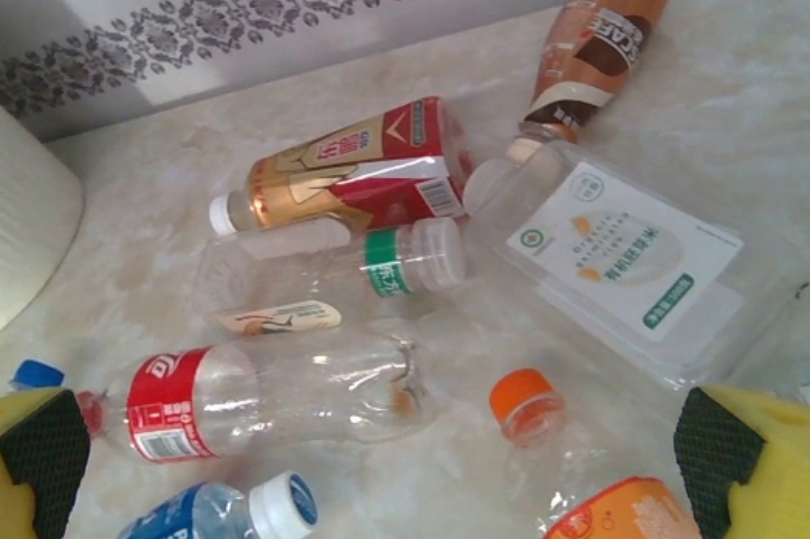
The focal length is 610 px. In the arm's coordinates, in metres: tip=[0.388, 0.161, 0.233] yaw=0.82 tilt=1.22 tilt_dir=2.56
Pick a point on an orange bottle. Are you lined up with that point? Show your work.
Orange bottle: at (612, 524)
Spot straight below the gripper: below the image
Error right in the image ≈ 0.013 m
Error up in the image ≈ 0.019 m
Image right, in the arm's axes = (cos(yaw), sin(yaw)) = (cos(0.82), sin(0.82)) = (0.682, 0.731)
Image up, in the arm's axes = (-sin(yaw), cos(yaw)) = (-0.731, 0.682)
Move = error right · image right + error up · image up = 0.013 · (0.682, 0.731) + 0.019 · (-0.731, 0.682) = (-0.005, 0.022) m
Goal = tip + move = (0.388, 0.161) + (-0.005, 0.022) = (0.383, 0.183) m
Distance to move = √((-0.005)² + 0.022²) = 0.023 m
Lined up (within 0.02 m)? 0.023 ≥ 0.02, so no
